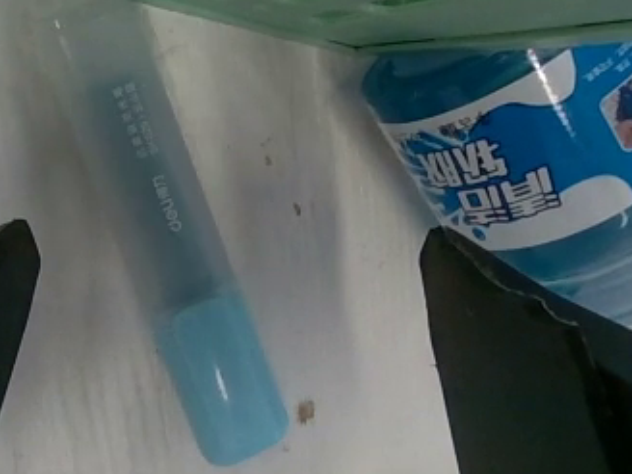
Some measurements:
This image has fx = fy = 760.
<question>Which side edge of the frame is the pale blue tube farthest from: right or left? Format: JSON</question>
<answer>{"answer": "right"}</answer>
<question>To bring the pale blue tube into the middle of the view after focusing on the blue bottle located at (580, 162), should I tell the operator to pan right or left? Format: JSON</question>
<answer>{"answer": "left"}</answer>
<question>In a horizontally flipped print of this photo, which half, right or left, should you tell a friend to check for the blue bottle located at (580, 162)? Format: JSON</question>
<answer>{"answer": "left"}</answer>
